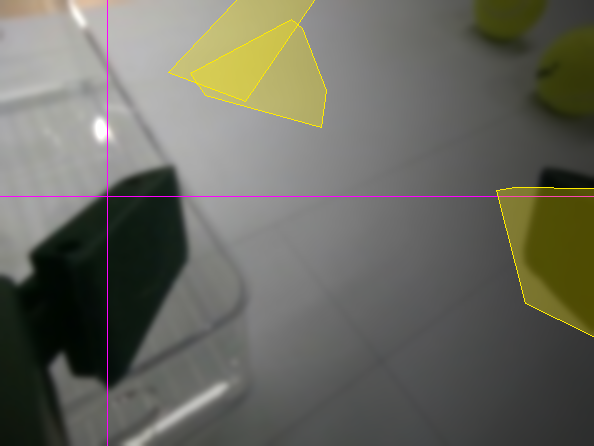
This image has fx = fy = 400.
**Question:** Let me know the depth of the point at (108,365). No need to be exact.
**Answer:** ~7 cm.

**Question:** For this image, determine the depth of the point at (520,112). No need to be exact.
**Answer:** ~31 cm.

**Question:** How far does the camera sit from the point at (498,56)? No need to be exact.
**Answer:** ~37 cm.

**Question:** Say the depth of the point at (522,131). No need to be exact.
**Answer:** ~30 cm.

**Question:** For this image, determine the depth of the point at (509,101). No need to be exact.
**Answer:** ~32 cm.

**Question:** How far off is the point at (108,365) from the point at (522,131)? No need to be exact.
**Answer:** ~32 cm.

